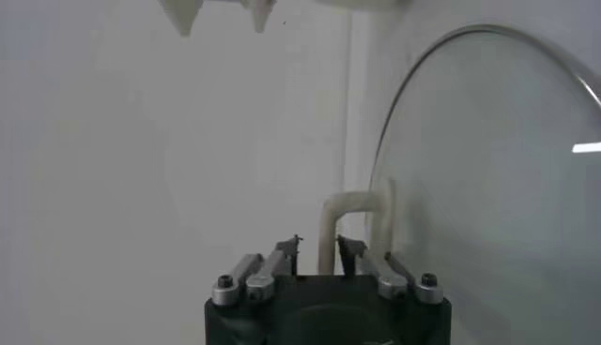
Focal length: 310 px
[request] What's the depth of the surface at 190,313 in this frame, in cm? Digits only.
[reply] 55.8
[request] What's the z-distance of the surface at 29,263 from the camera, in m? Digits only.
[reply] 0.516
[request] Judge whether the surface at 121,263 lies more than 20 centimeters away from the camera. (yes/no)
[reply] Yes.
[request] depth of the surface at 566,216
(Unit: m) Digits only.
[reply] 0.103
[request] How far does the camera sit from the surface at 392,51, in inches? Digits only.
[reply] 12.1
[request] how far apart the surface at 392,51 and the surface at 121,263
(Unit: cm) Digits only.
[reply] 54.6
